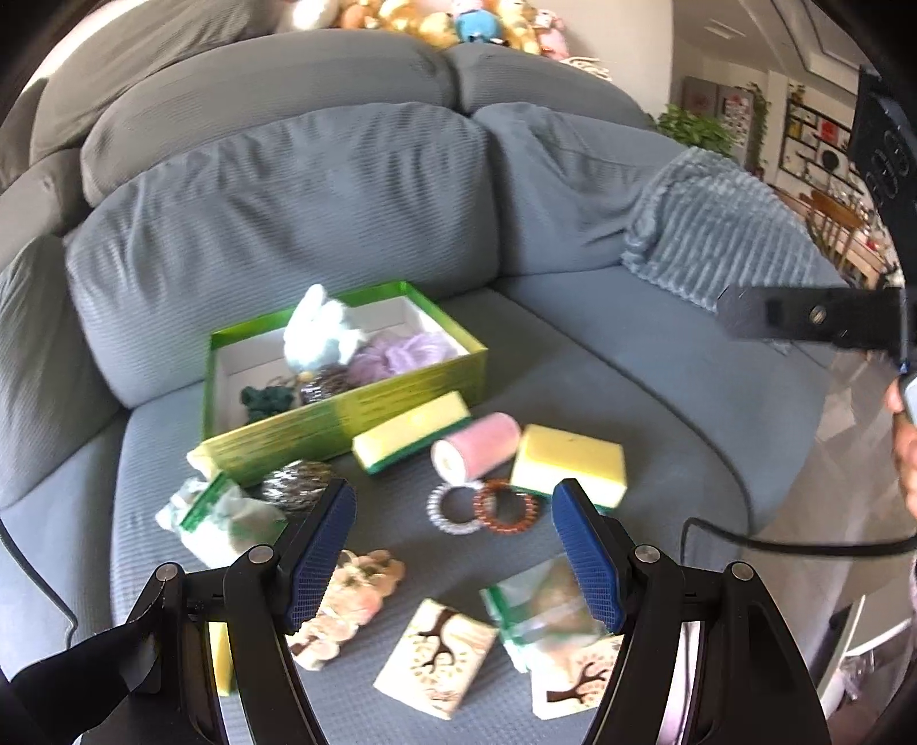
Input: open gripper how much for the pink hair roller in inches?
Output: 1.6
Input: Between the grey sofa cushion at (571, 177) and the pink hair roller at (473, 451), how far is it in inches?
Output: 21.1
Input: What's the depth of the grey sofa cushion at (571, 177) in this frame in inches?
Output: 20.8
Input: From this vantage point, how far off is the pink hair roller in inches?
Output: 10.8
